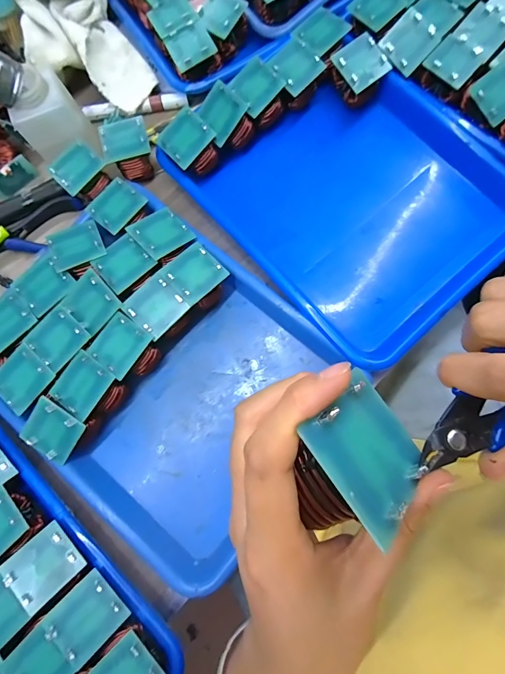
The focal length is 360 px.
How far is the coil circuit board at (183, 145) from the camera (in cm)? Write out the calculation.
Edge pixels: (169, 122), (215, 166)
Real size across the line of sight ≈ 6.4 cm
Apparent size = √((215 - 169)² + (166 - 122)²) = 64 px
Depth = focal length × real size / apparent size = 360 × 6.4 / 64 = 36.0 cm
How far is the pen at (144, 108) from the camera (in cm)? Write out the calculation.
Edge pixels: (84, 114), (187, 99)
Real size across the line of sight ≈ 11.8 cm
Apparent size = √((187 - 84)² + (114 - 99)²) = 104 px
Depth = focal length × real size / apparent size = 360 × 11.8 / 104 = 40.8 cm
